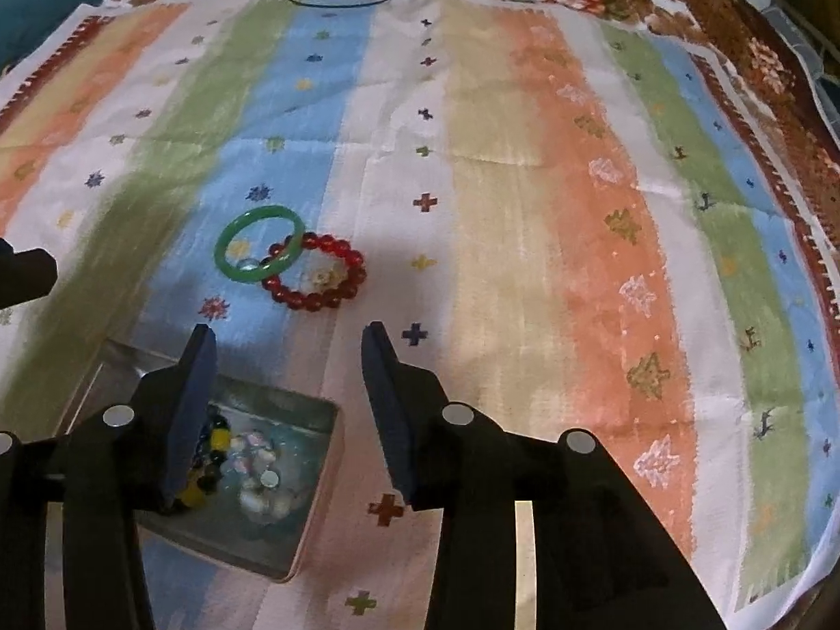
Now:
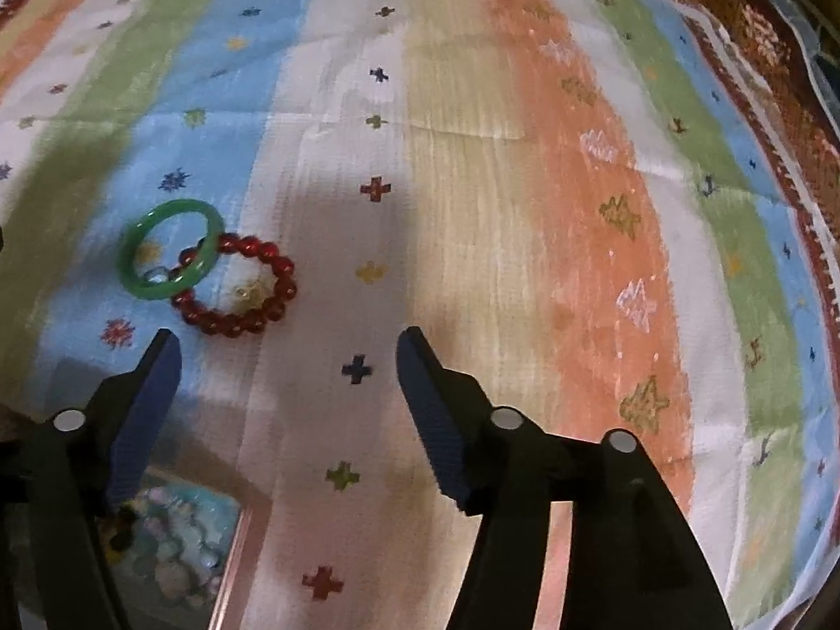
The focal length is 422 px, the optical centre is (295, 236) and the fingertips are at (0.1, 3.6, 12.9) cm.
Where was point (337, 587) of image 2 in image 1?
[399, 512]
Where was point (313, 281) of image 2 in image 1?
[378, 269]
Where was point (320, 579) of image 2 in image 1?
[385, 507]
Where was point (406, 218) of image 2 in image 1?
[449, 224]
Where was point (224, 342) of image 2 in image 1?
[306, 315]
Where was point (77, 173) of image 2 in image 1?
[170, 183]
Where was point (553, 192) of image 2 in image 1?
[566, 206]
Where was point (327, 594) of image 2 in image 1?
[389, 519]
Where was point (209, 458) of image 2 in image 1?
[294, 406]
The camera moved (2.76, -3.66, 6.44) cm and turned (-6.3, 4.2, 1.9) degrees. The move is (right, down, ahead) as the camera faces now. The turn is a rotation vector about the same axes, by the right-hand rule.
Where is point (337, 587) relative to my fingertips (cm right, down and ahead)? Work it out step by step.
Match in image 1: (399, 512)
Lens distortion: too large to triangulate
Estimated depth ≈ 14.9 cm
Right of the camera ≈ 2.0 cm
Down from the camera ≈ 16.8 cm
Offset = (right, down, depth) − fingertips = (2.0, 16.8, 14.9) − (0.1, 3.6, 12.9) = (1.9, 13.2, 2.0) cm
Would the fingertips close on that exact spot? no
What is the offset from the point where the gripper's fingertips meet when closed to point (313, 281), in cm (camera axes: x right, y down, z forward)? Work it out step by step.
Match in image 1: (378, 269)
Lens distortion: small
Corrected for the turn = (378, 269) rotated by (6.3, -4.2, -1.9) degrees = (346, 220)
Shift in y = 220 − 281 = -61 px
Pixels from centre = 220 − 236 = -16 px
Depth = (focal length × move down − pixels from centre × move ahead) / shift = (422 × (-3.66) − (-16) × 6.44) / (-61) = (-1544.52 − (-103.04)) / (-61) = -1441.48 / (-61) = 23.6 cm
Right of the camera = (x − centre x) × depth / focal length = (313 − 295) × 23.6 / 422 = 1.0 cm
Down from the camera = (y − centre y) × depth / focal length = (281 − 236) × 23.6 / 422 = 2.5 cm
Offset = (right, down, depth) − fingertips = (1.0, 2.5, 23.6) − (0.1, 3.6, 12.9) = (0.9, -1.1, 10.7) cm
Would the fingertips close on that exact spot? no
